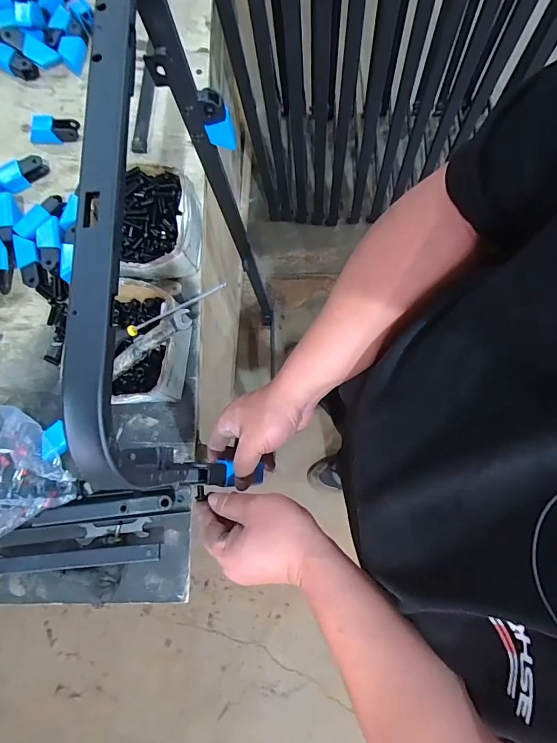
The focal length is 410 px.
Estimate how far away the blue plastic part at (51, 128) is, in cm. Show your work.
Edges: (29, 129), (79, 129)
Real size parallel to the image plane ≈ 8.6 cm
Size in the image = 79 - 29 = 50 px
Distance from the camera = focal length · real size / size in the image = 410 · 8.6 / 50 = 70.5 cm
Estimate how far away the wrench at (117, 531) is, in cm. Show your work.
Edges: (76, 539), (147, 531)
Real size parallel to the image plane ≈ 9.8 cm
Size in the image = √((147 - 76)² + (539 - 531)²) = 71 px
Distance from the camera = focal length · real size / size in the image = 410 · 9.8 / 71 = 56.6 cm
